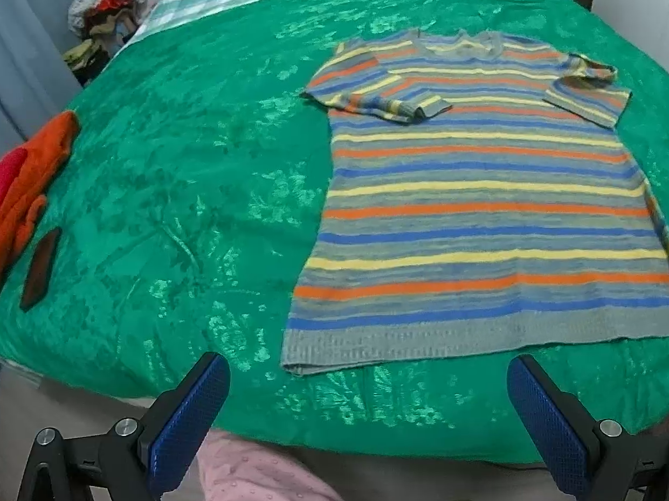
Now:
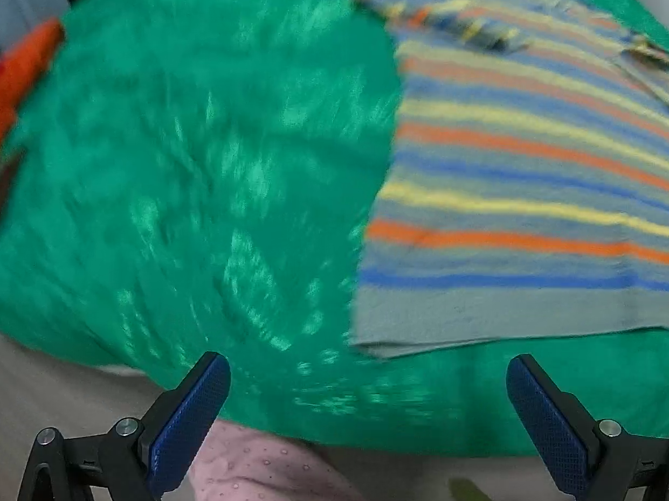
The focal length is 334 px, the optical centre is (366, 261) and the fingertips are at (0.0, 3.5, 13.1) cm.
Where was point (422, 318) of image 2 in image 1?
[328, 348]
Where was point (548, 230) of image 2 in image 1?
[436, 277]
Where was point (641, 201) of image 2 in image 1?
[544, 233]
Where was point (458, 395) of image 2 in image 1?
[360, 401]
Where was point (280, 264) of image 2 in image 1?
[243, 317]
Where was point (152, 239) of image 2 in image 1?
[165, 307]
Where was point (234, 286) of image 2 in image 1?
[215, 333]
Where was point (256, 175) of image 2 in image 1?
[230, 257]
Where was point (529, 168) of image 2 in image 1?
[427, 227]
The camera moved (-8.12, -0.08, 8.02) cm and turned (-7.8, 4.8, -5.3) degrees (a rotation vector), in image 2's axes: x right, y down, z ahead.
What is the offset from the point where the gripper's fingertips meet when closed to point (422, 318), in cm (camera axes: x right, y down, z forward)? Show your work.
Same point in image 1: (328, 348)
Lens distortion: small
Without the rotation = (328, 348) rotated by (7.8, -4.8, 5.3) degrees = (295, 297)
Shift in x = 295 - 422 = -127 px
Pixels from centre = 295 - 366 = -71 px
Depth = (focal length * move right - pixels from centre * move ahead) / shift = (334 * (-8.12) - (-71) * 8.02) / (-127) = (-2712.08 - (-569.42)) / (-127) = -2142.66 / (-127) = 16.9 cm
Right of the camera = (x - centre x) * depth / focal length = (422 - 366) * 16.9 / 334 = 2.8 cm
Down from the camera = (y - centre y) * depth / focal length = (318 - 261) * 16.9 / 334 = 2.9 cm
Offset = (right, down, depth) - fingertips = (2.8, 2.9, 16.9) - (0.0, 3.5, 13.1) = (2.8, -0.6, 3.8) cm
If I closed now, would that point be between the fingertips? no
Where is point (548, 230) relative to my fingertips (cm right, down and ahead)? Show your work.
Same point in image 1: (436, 277)
Lens distortion: too large to triangulate
Depth ~ 19.1 cm
Right of the camera ~ 11.7 cm
Down from the camera ~ -2.0 cm
Offset = (right, down, depth) - fingertips = (11.7, -2.0, 19.1) - (0.0, 3.5, 13.1) = (11.7, -5.5, 6.0) cm
If I closed now, would that point be between the fingertips? no
